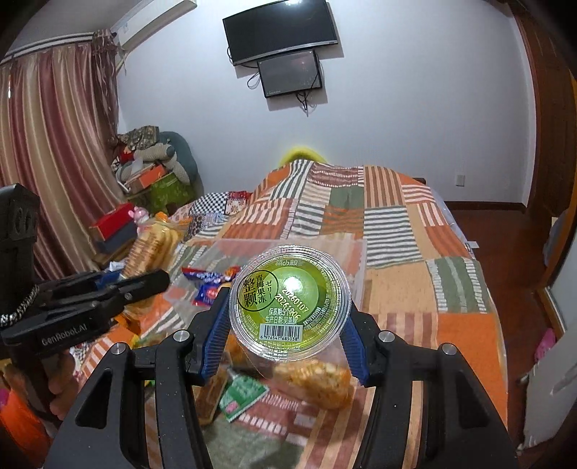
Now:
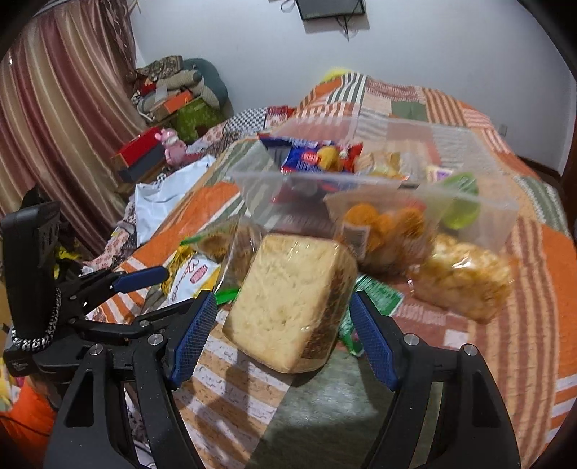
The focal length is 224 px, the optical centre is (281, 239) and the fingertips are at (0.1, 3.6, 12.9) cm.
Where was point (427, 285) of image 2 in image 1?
[281, 384]
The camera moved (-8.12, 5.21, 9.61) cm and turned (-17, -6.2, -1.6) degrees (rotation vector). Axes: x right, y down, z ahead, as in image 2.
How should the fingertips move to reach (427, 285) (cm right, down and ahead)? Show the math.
Match in image 1: (281, 384)
Lens distortion: too large to triangulate
Depth by eye ≈ 12.7 cm
Right of the camera ≈ 10.0 cm
Down from the camera ≈ 3.2 cm
Offset = (right, down, depth) − fingertips = (10.0, 3.2, 12.7) − (0.1, 3.6, 12.9) = (9.9, -0.4, -0.2) cm
Between the fingers? no
